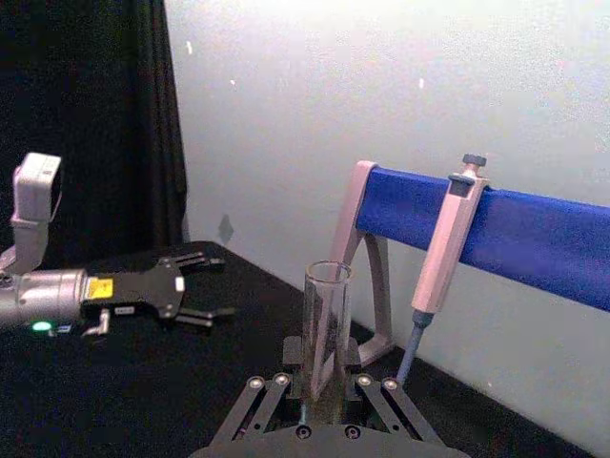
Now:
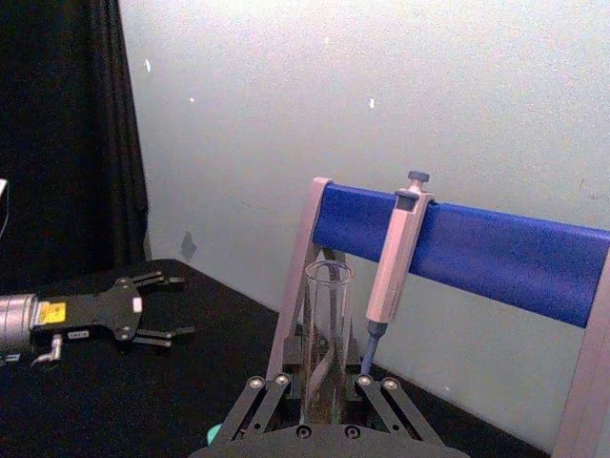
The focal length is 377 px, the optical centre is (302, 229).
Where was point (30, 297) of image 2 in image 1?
[81, 272]
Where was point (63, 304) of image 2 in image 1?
[110, 281]
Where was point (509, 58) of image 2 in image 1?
[583, 28]
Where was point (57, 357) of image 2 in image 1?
[105, 331]
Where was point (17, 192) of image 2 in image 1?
[66, 174]
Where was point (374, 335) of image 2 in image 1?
[418, 325]
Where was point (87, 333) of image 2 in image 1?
[132, 309]
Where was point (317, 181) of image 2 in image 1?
[362, 165]
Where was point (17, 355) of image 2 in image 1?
[68, 327]
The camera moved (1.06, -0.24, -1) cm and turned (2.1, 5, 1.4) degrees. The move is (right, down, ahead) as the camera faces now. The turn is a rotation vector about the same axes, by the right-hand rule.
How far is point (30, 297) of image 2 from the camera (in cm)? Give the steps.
Same point in image 1: (81, 272)
Lens distortion: small
With the camera's turn undone = (81, 272) rotated by (-2.1, -5, -1.4) degrees = (34, 295)
Shift in x = 34 - 30 = 4 px, too small to triangulate
Estimated depth ~ 36.7 cm
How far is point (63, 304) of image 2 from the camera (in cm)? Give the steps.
Same point in image 1: (110, 281)
Lens distortion: small
With the camera's turn undone = (110, 281) rotated by (-2.1, -5, -1.4) degrees = (67, 304)
Shift in x = 67 - 63 = 4 px, too small to triangulate
Estimated depth ~ 38.4 cm
